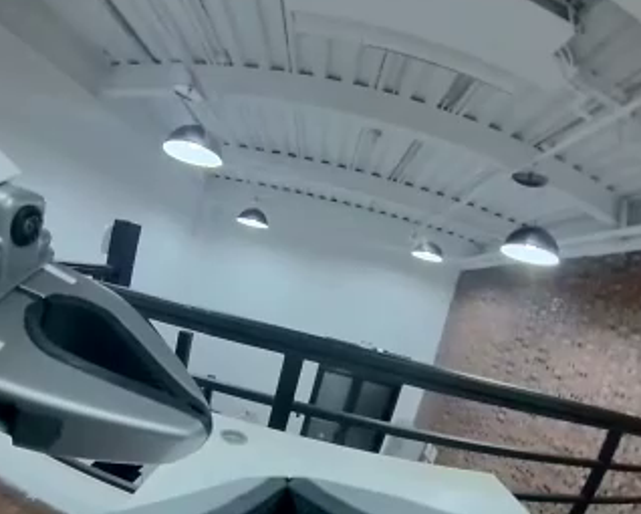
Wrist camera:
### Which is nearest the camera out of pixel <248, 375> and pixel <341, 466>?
Pixel <341, 466>.

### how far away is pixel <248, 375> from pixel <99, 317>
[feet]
17.6 ft.

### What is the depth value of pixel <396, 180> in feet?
14.1 ft.

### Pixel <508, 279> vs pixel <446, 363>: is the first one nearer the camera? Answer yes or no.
Yes.

